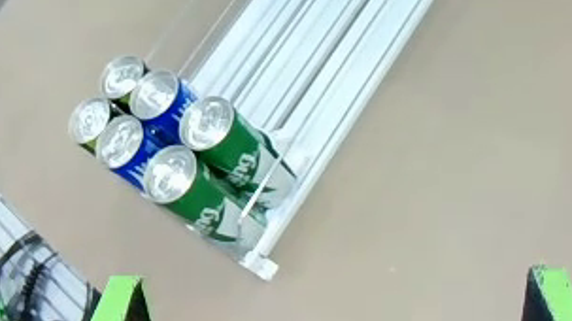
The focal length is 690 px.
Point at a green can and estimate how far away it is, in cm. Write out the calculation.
Position in the image: (227, 142)
Opposite edges: (217, 174), (257, 131)
Size in pixels = √((257 - 217)² + (174 - 131)²) = 59 px
True size ≈ 5.1 cm
Depth = focal length · true size / size in pixels = 690 · 5.1 / 59 = 59.6 cm
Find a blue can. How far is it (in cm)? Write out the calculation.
Position in the image: (159, 99)
Opposite edges: (147, 127), (184, 81)
Size in pixels = √((184 - 147)² + (127 - 81)²) = 59 px
True size ≈ 5.3 cm
Depth = focal length · true size / size in pixels = 690 · 5.3 / 59 = 62.0 cm
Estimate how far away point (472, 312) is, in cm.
54.3
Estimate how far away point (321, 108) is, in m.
0.70
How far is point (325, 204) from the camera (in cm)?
64.6
